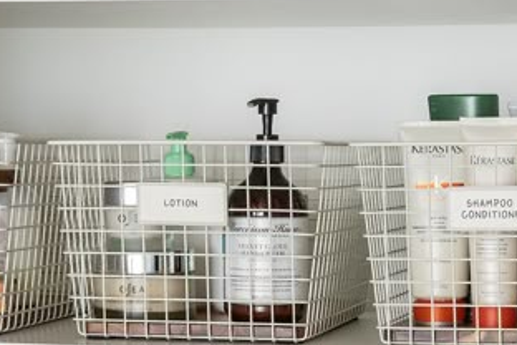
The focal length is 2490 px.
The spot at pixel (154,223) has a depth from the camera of 2.34m.
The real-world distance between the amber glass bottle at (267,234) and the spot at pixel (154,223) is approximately 0.11m.
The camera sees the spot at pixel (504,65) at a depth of 2.59m.
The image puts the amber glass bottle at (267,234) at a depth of 2.33m.
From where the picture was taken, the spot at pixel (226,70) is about 2.66m away.
